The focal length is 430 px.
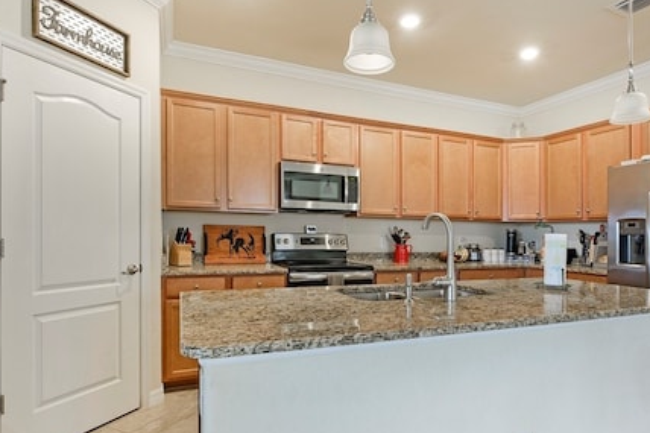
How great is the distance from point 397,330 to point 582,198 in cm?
369

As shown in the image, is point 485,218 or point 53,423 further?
point 485,218

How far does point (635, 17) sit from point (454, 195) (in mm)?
2080

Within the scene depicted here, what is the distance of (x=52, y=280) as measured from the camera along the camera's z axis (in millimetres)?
2363

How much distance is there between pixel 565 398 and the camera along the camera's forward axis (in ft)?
5.40

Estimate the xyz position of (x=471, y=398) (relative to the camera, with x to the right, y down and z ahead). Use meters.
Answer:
(0.53, 0.65, 1.49)

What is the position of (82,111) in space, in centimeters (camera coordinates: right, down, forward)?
(-137, -59, 252)

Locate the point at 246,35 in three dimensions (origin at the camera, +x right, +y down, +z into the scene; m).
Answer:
(-0.62, -1.44, 3.51)

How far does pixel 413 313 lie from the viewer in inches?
59.0

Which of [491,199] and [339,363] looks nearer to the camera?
[339,363]

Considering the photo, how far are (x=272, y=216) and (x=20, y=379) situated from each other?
2.28m

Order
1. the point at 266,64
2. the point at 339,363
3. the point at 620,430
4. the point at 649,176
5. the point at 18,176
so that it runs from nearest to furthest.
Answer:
the point at 339,363 < the point at 620,430 < the point at 18,176 < the point at 649,176 < the point at 266,64

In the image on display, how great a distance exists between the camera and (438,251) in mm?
4752

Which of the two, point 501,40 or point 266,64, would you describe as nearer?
point 501,40

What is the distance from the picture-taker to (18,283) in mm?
2216

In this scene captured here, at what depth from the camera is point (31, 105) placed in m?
2.29

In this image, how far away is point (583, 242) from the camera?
4304 millimetres

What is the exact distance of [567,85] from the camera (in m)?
4.42

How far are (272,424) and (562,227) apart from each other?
175 inches

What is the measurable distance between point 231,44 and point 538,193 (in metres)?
3.42

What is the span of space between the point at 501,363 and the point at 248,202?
2.59m

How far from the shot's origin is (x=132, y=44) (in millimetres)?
2853

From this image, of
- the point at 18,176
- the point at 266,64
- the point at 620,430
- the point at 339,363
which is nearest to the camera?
the point at 339,363
